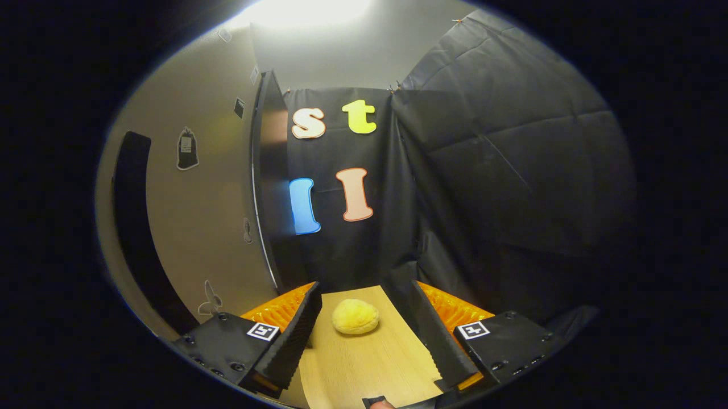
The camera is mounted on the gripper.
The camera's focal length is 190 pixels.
**Question:** I need the depth offset of the point at <379, 109> relative to the point at <269, 167>, please. In millimeters, please.
**Answer:** 573

**Question:** Any idea how far the point at <395, 192> is from the point at <367, 227> in millimeters?
**Answer:** 253

**Question:** Given the point at <338, 199> and the point at <423, 111>, return the one farther from the camera.
**Answer:** point at <338, 199>

